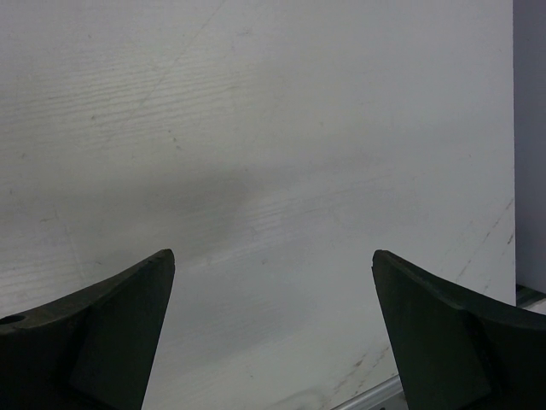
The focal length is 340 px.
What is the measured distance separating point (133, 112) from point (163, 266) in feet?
0.336

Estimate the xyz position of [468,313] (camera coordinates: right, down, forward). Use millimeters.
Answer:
(44, 24, 77)

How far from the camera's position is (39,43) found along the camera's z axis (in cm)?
16.8

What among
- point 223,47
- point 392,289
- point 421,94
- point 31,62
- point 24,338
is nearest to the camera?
point 24,338

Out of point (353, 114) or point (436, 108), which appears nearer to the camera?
point (353, 114)

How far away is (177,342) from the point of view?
0.721 ft

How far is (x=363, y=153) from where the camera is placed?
0.251 metres

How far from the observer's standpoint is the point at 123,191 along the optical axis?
0.635 feet

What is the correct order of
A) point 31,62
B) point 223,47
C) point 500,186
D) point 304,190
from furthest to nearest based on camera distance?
point 500,186 → point 304,190 → point 223,47 → point 31,62

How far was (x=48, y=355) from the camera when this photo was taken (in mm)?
66

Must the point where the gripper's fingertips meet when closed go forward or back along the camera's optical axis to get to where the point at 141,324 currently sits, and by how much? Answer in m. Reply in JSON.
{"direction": "back", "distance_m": 0.038}

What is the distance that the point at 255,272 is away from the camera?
0.763 feet

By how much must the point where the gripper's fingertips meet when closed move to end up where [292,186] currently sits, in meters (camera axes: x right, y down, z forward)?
(0.010, -0.034, 0.083)

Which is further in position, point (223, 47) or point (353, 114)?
point (353, 114)

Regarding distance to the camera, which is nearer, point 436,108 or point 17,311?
point 17,311

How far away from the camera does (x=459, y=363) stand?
0.264 feet

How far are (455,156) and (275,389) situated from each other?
24.1cm

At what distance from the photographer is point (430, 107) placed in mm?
268

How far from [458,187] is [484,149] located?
0.044m

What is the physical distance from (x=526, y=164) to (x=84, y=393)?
1.346ft

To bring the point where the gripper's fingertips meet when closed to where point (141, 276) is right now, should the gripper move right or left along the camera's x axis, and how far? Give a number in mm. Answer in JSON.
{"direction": "left", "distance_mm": 45}

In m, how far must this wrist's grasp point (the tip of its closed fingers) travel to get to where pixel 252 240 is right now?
0.080

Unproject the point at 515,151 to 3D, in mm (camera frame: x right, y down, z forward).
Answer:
(245, -61, 344)

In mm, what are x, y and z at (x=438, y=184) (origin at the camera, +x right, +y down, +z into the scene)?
(135, -22, 284)

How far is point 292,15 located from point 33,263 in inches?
8.36

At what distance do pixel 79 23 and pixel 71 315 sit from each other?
164 mm

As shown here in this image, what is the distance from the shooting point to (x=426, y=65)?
26.0 cm
